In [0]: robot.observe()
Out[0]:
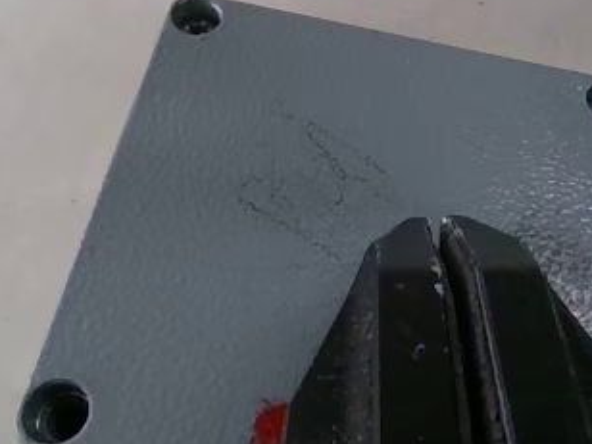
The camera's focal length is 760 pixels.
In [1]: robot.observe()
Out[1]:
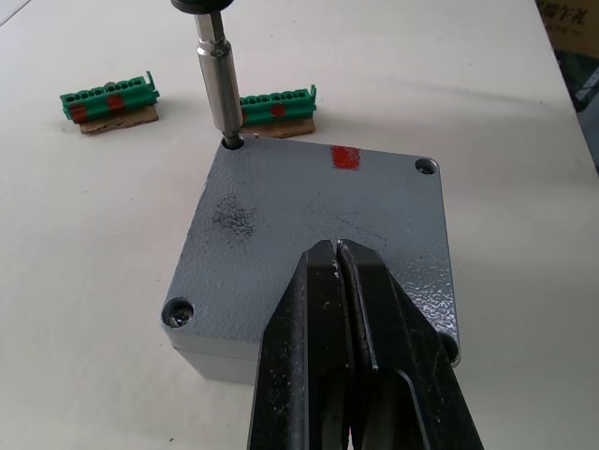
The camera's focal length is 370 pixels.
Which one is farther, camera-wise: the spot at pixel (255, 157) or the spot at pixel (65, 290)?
spot at pixel (65, 290)
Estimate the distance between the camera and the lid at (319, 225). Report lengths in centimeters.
11.0
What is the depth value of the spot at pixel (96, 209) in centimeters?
17.7
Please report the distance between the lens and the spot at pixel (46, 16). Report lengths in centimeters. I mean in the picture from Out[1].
26.0
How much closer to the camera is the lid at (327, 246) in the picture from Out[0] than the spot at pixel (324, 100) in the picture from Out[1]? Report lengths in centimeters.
12.8
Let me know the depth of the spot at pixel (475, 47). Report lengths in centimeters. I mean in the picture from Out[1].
27.4
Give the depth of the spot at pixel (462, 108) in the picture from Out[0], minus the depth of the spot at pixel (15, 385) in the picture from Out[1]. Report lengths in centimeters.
-2.0
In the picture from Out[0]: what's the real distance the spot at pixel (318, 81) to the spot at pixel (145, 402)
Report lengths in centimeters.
5.2
